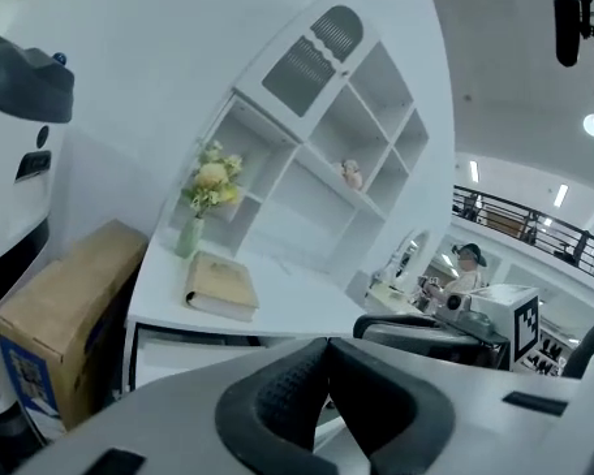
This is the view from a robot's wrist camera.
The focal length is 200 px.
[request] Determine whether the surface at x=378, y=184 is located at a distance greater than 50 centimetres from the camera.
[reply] yes
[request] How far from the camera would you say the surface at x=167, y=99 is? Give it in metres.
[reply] about 0.624 metres
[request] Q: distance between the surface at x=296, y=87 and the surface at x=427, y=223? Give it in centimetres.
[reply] about 196.6 centimetres
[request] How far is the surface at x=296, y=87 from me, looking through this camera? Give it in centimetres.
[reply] about 60.1 centimetres
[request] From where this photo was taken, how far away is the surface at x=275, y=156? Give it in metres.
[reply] about 0.789 metres
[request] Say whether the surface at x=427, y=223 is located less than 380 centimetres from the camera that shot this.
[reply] yes
